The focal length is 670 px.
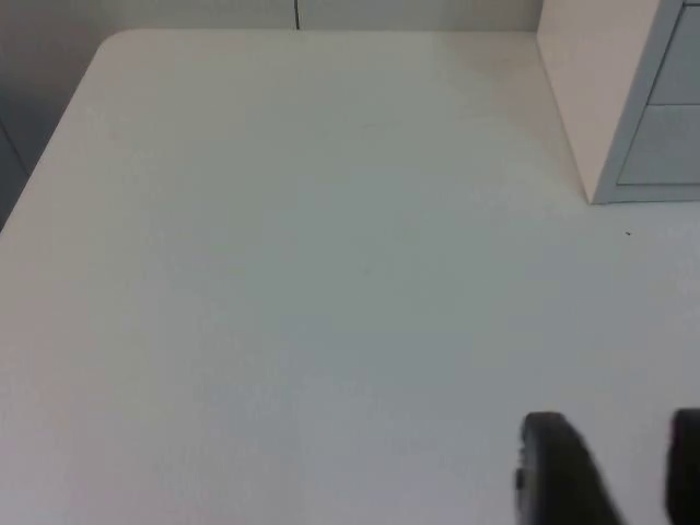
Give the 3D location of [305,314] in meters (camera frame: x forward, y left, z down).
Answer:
(0.490, 0.036, 0.029)

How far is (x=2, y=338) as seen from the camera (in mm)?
478

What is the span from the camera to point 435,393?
446 millimetres

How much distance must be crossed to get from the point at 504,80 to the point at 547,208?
0.188 m

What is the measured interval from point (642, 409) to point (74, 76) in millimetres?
709

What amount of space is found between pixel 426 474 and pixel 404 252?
0.185 metres

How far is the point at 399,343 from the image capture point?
472mm

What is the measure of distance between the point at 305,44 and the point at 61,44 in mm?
282

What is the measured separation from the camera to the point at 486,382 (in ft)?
1.479

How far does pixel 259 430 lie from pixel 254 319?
90 millimetres

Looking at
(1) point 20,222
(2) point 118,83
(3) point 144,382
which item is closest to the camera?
(3) point 144,382

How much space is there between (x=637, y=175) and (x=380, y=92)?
0.858 ft

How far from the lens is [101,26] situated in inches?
29.64

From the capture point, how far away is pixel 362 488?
0.403 m

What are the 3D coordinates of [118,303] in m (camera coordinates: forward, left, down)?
(0.498, 0.174, 0.021)

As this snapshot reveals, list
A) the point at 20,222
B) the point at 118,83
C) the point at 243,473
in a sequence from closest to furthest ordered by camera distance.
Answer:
the point at 243,473 → the point at 20,222 → the point at 118,83

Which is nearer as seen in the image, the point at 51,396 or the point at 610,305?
the point at 51,396

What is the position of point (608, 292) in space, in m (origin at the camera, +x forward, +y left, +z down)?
(0.501, -0.189, 0.013)

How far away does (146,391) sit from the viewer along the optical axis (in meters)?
0.448

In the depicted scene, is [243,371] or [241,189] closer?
[243,371]

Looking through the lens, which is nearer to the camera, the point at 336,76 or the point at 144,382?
the point at 144,382

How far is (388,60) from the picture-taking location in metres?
0.710

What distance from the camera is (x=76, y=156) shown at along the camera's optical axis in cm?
61.1
